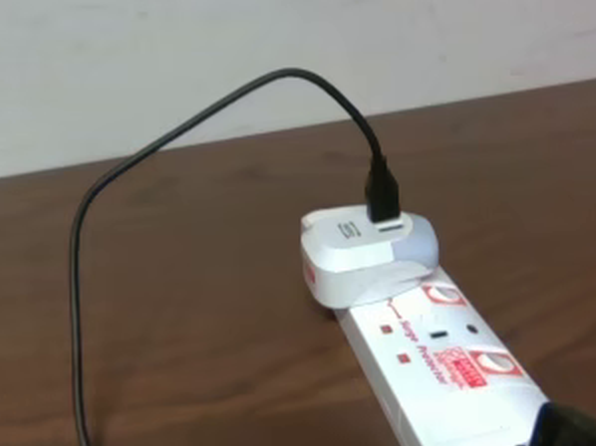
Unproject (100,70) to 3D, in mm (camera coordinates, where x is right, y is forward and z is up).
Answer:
(-176, 559, 136)

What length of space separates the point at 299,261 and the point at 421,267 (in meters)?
0.100

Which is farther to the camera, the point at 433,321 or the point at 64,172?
the point at 64,172

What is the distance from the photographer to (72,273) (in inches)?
14.73

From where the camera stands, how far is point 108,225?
1.589ft

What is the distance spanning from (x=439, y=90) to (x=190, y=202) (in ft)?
0.931

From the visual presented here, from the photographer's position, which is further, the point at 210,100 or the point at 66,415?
the point at 210,100

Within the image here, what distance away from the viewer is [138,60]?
564mm

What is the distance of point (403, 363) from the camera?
31.0 cm

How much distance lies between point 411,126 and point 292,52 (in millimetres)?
126

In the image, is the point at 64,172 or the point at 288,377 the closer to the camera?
the point at 288,377

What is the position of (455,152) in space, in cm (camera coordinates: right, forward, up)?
(12.3, 54.9, 5.6)

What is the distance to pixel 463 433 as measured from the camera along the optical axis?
275 mm

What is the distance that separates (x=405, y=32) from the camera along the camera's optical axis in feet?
2.026

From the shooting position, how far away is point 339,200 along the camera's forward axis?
0.496 metres

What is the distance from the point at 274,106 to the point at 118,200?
0.182 meters

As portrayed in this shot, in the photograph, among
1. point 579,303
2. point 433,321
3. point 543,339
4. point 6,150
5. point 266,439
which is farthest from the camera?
point 6,150

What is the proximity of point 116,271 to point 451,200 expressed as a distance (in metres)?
0.243

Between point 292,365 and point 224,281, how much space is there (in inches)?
3.49

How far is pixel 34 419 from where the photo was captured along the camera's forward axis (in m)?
0.316

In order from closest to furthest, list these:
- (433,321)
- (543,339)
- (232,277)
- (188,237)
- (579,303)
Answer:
(433,321) < (543,339) < (579,303) < (232,277) < (188,237)

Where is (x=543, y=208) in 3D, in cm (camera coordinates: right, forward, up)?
(16.2, 47.1, 1.0)

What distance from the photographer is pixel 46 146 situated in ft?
1.903
